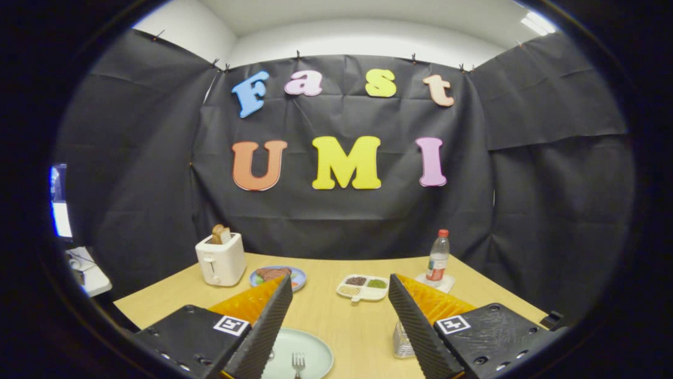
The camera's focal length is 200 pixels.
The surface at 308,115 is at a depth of 104.6 centimeters.
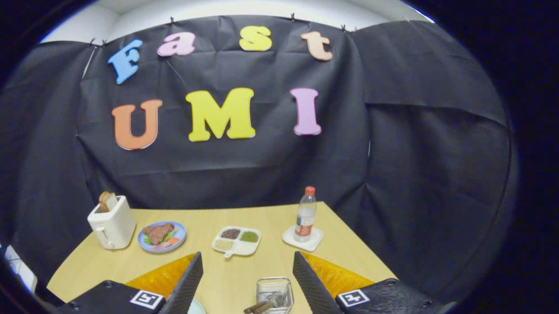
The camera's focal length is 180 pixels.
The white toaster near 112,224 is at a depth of 36.4 centimeters.
